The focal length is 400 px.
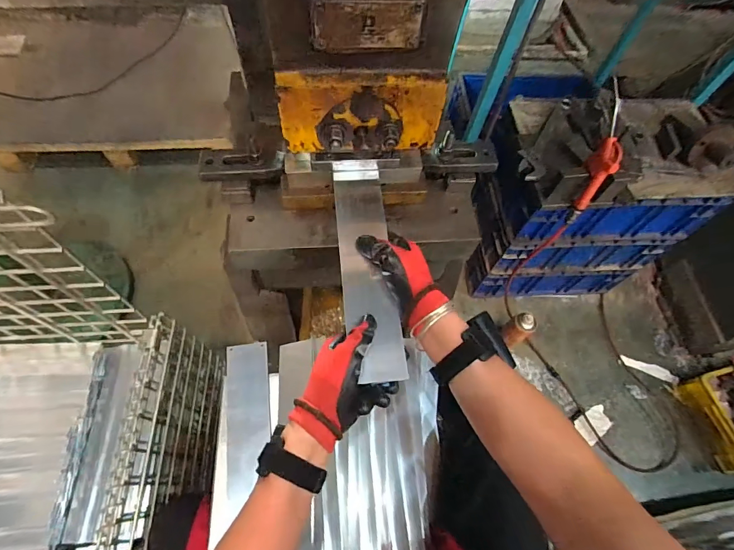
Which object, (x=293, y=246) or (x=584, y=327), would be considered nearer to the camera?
(x=293, y=246)

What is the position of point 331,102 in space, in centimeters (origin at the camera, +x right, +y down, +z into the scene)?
(-3.5, -17.2, 40.0)

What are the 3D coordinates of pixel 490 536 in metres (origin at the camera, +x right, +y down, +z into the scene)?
(0.155, 0.327, 0.501)

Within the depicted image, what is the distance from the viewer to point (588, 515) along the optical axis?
30.3 cm

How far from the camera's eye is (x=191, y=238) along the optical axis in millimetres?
1315

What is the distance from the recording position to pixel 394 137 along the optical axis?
429 millimetres

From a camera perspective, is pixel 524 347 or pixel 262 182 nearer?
pixel 262 182

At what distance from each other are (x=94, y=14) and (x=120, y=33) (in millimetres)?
174

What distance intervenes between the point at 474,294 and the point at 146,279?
3.474 ft

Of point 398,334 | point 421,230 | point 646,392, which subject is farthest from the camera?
point 646,392

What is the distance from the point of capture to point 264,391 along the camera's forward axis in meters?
0.610

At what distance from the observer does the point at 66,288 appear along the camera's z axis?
578 mm

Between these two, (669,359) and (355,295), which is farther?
(669,359)

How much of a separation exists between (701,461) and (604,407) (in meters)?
0.275

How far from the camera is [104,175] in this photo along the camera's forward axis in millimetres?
1397

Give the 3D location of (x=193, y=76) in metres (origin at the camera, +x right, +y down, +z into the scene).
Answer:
(-0.613, -0.703, 1.415)

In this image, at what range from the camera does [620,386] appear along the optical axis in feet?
3.873

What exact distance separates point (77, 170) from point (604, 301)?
1.849 metres

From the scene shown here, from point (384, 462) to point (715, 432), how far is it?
107.6 cm

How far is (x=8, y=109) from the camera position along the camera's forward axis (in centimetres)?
129.5

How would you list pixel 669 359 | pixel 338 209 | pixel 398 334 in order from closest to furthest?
pixel 398 334, pixel 338 209, pixel 669 359

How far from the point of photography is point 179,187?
1400mm

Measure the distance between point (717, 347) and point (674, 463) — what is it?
1.176 ft
